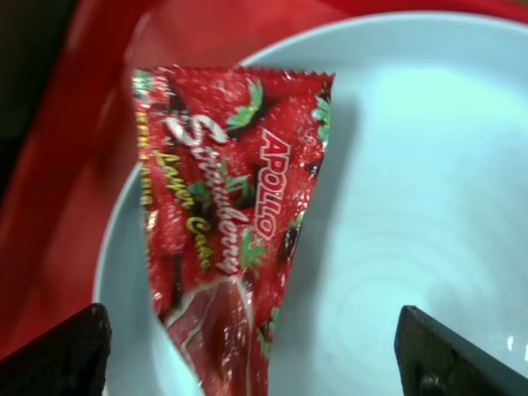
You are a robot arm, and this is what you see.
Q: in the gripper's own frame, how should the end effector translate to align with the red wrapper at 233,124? Jog 0.2 inches to the left and 1.6 inches up.
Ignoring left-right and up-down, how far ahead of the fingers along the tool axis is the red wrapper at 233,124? Approx. 1.4 inches.
